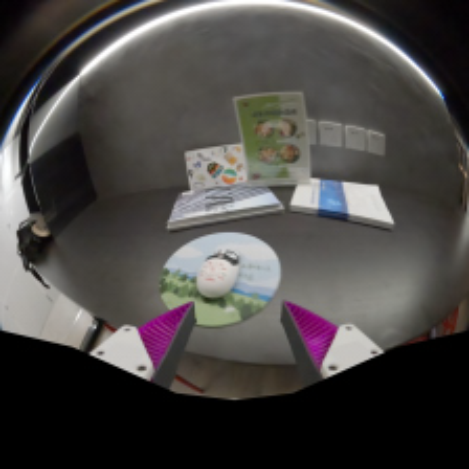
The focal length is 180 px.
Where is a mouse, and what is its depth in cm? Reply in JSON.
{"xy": [216, 275], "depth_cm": 26.9}
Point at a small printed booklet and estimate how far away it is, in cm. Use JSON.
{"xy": [273, 126], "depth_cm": 47.9}
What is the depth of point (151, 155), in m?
0.676
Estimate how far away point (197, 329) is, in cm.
23.2
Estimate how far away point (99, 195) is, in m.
0.858
